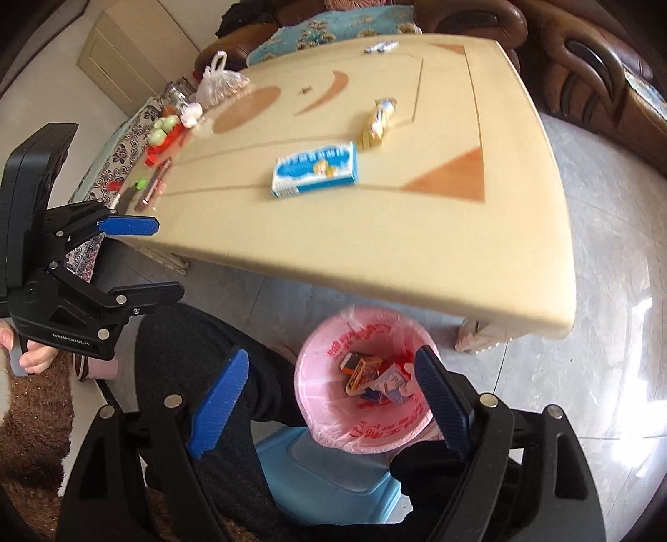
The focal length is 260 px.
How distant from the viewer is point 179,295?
15.7 centimetres

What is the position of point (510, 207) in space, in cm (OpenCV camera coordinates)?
(20.0, -8.2, 22.5)

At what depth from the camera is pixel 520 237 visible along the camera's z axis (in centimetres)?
21.2

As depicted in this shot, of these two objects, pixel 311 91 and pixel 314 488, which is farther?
pixel 311 91

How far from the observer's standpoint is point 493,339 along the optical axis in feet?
1.158

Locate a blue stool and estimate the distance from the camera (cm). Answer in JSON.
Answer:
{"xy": [317, 480], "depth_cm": 41.0}

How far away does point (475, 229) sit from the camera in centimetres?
23.3

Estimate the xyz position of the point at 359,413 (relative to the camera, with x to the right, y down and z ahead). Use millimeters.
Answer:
(67, 306, 536)

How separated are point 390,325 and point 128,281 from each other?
5.350 feet

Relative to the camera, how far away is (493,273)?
8.37 inches

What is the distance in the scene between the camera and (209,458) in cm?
26.7

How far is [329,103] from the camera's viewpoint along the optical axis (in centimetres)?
39.9

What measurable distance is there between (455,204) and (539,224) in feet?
0.342

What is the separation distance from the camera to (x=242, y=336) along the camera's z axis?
0.485 m

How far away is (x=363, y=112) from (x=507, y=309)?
0.362 meters

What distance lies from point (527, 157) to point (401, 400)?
0.543 meters

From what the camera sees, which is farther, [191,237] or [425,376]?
[191,237]
